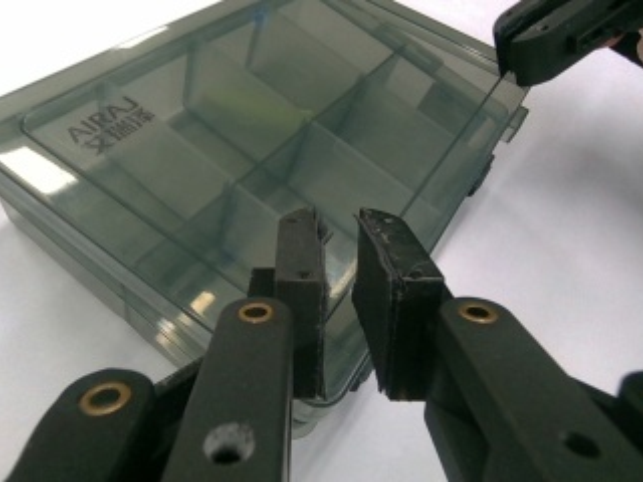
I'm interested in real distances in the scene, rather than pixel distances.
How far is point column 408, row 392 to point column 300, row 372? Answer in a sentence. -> My estimate is 2.2 cm.
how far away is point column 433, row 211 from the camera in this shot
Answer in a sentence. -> It's roughly 16.9 cm from the lens.
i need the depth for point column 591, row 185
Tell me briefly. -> Roughly 29.2 cm.
